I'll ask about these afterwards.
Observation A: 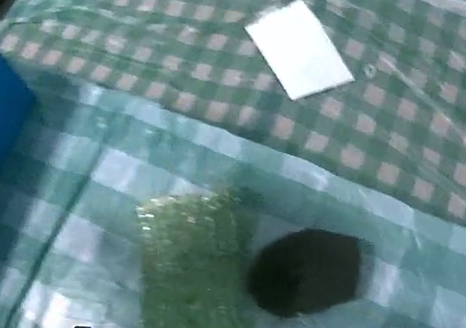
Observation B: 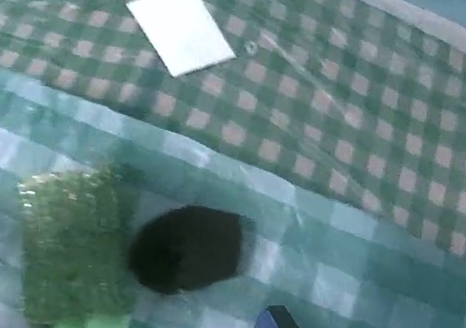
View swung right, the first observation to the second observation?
yes
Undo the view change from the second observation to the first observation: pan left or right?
right
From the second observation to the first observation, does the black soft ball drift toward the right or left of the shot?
right
